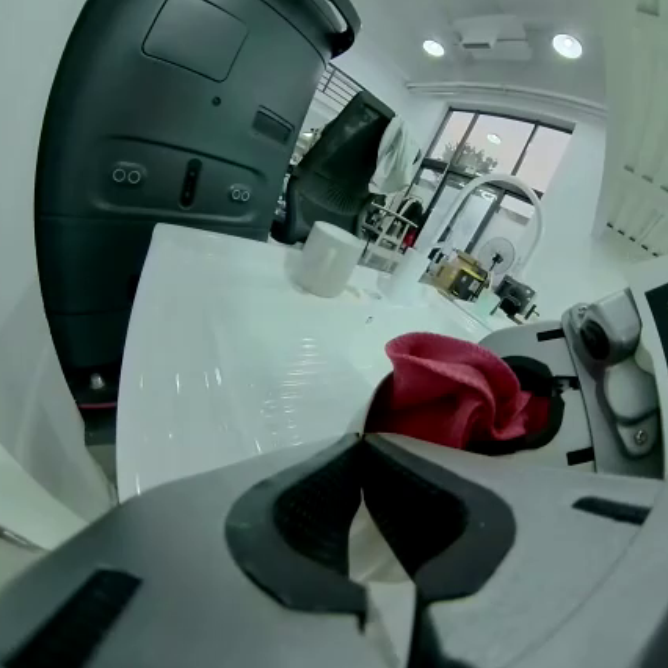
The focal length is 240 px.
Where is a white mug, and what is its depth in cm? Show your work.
Location: (330, 256)
Edge pixels: (303, 250), (352, 272)
Size in the image = √((352 − 303)² + (272 − 250)²) = 54 px
Real size ≈ 7.8 cm
Distance = focal length × real size ÷ size in the image = 240 × 7.8 ÷ 54 = 34.7 cm
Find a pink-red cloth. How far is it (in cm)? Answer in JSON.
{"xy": [490, 410], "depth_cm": 10.7}
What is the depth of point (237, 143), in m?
0.381
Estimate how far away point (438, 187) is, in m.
5.043
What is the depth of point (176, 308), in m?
0.176
